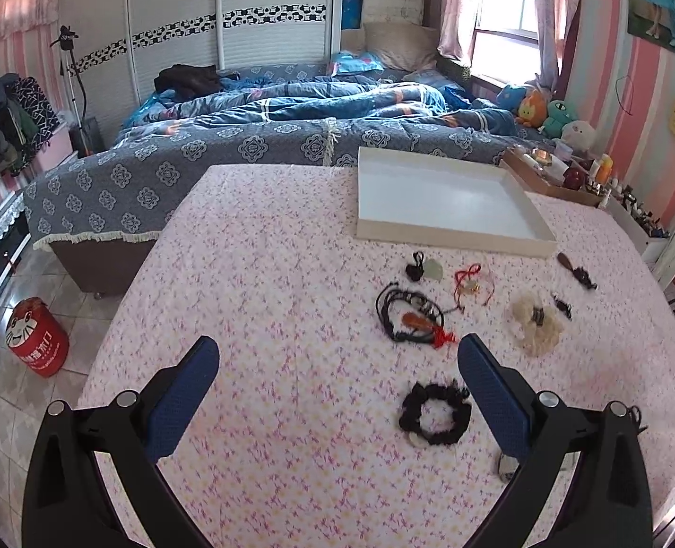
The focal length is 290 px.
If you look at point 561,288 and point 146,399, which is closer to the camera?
point 146,399

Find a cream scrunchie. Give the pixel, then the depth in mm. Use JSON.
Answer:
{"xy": [534, 327], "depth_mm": 290}

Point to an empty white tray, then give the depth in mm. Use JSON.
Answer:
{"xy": [450, 235], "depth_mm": 371}

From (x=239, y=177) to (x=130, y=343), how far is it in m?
0.351

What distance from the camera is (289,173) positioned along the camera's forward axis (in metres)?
0.505

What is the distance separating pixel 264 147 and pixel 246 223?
42.2 cm

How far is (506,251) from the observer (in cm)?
38.5

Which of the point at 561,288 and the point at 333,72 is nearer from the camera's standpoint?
the point at 561,288

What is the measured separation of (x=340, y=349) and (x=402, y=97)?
1.383 m

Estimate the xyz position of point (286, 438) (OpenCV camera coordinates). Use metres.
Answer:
(-0.043, 0.141, 0.219)

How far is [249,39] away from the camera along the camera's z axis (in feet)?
5.935

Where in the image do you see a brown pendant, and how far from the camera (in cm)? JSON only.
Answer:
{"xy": [569, 266], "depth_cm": 37.5}

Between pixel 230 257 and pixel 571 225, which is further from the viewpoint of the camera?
pixel 571 225

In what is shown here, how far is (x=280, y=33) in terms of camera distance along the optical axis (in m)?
1.810

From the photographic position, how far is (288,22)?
5.718ft

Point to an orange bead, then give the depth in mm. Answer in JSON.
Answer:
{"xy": [408, 317], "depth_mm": 307}

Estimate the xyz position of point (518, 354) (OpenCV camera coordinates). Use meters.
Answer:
(0.205, 0.094, 0.278)

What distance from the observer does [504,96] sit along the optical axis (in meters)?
1.208

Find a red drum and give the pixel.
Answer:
(37, 342)

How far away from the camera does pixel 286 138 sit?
0.722 meters

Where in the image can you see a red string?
[471, 282]

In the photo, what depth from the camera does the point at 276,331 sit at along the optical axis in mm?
291

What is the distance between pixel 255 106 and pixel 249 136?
2.390 feet
